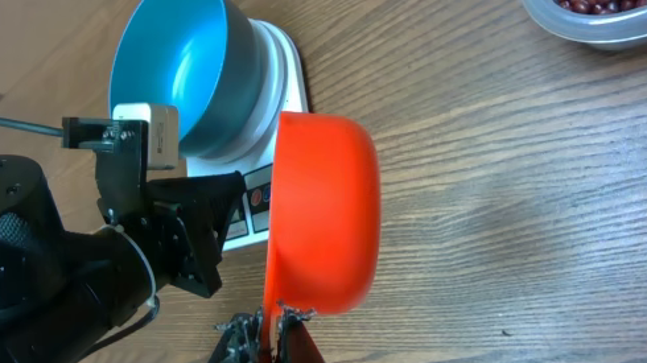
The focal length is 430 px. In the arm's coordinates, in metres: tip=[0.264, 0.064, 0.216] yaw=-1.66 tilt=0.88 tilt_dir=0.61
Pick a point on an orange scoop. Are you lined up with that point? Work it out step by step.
Orange scoop: pixel (320, 214)
Where the gripper would land if it went straight down: (498, 294)
Gap right in the image ~ 0.010 m, ignoring height (the point only appears left of the landing spot because of the viewpoint)
Gap up in the image ~ 0.027 m
Image right, in the arm's axes = (cos(yaw), sin(yaw)) = (cos(-1.66), sin(-1.66)) = (-0.089, -0.996)
Image up, in the arm's axes = (-sin(yaw), cos(yaw)) = (0.996, -0.089)
Move = gap right * image right + gap up * image up = 0.010 * (-0.089, -0.996) + 0.027 * (0.996, -0.089) = (0.026, -0.012) m
New position = tip + move = (0.264, 0.064) + (0.026, -0.012) = (0.290, 0.052) m
Distance to move = sqrt(0.026**2 + (-0.012)**2) = 0.029 m
Lined up (within 0.02 m)? 0.029 >= 0.02, so no
